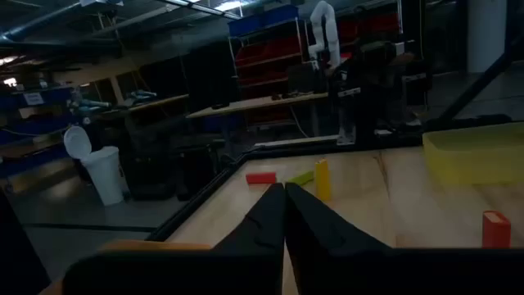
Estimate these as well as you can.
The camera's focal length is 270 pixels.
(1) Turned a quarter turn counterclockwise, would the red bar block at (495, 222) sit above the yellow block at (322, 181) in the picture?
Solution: yes
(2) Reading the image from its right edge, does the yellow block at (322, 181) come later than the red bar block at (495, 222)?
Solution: yes
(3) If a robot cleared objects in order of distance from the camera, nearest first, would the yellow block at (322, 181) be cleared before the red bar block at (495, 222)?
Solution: no
